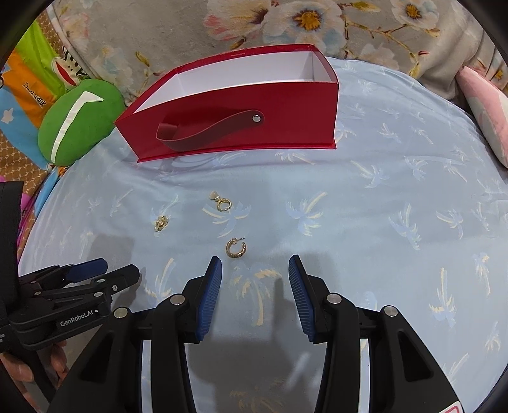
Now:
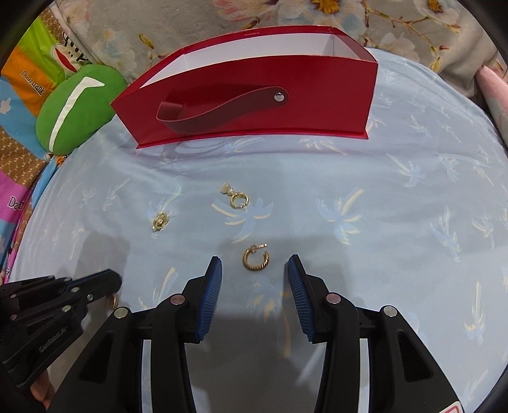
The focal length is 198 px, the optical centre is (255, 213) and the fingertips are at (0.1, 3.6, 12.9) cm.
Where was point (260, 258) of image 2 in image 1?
[239, 248]
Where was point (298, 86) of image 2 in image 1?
[272, 108]
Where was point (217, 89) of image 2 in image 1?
[206, 113]
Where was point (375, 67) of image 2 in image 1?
[336, 87]
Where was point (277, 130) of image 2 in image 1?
[257, 145]
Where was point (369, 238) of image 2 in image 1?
[328, 231]
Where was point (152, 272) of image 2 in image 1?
[156, 265]
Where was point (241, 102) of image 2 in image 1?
[225, 124]
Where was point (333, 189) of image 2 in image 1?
[300, 193]
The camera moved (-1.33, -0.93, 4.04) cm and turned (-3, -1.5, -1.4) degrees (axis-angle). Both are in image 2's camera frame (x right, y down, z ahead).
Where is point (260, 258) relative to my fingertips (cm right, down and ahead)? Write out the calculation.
Same point in image 1: (239, 248)
Lens distortion: small
Corrected for the turn = (239, 248) rotated by (3, 1.5, 1.4) degrees = (244, 237)
Parallax in y = 237 - 258 = -21 px
Pixels from centre = 237 - 213 = 24 px
Depth = (focal length * move down - pixels from centre * move ahead) / parallax = (198 * (-0.93) - 24 * 4.04) / (-21) = (-184.14 - 96.96) / (-21) = -281.1 / (-21) = 13.4 cm
Right of the camera = (x - centre x) * depth / focal length = (260 - 255) * 13.4 / 198 = 0.3 cm
Down from the camera = (y - centre y) * depth / focal length = (258 - 213) * 13.4 / 198 = 3.0 cm
From the fingertips = (right, down, depth) - fingertips = (0.3, 3.0, 13.4) - (0.1, 3.6, 12.9) = (0.2, -0.6, 0.5) cm
Is that point where the fingertips would close? maybe
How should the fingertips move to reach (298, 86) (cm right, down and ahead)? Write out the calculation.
Same point in image 1: (272, 108)
Lens distortion: too large to triangulate
Depth by eye ≈ 15.5 cm
Right of the camera ≈ 4.1 cm
Down from the camera ≈ -12.0 cm
From the fingertips = (right, down, depth) - fingertips = (4.1, -12.0, 15.5) - (0.1, 3.6, 12.9) = (4.0, -15.6, 2.6) cm
Is that point where the fingertips would close? no
